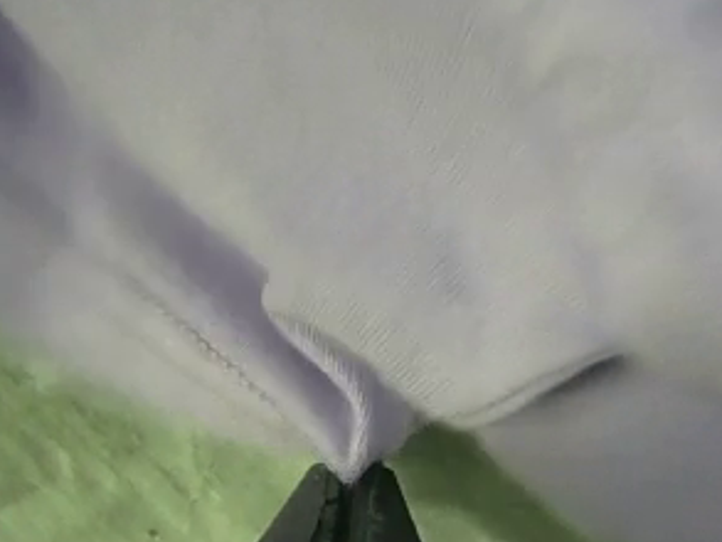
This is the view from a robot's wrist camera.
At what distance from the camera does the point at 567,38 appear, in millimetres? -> approx. 102 millimetres
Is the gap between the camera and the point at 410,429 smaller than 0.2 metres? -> yes
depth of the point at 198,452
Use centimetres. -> approx. 19.8 centimetres
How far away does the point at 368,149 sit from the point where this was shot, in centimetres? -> approx. 12.9 centimetres
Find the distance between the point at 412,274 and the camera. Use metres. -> approx. 0.129 metres
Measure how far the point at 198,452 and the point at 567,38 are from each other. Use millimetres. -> approx. 126 millimetres
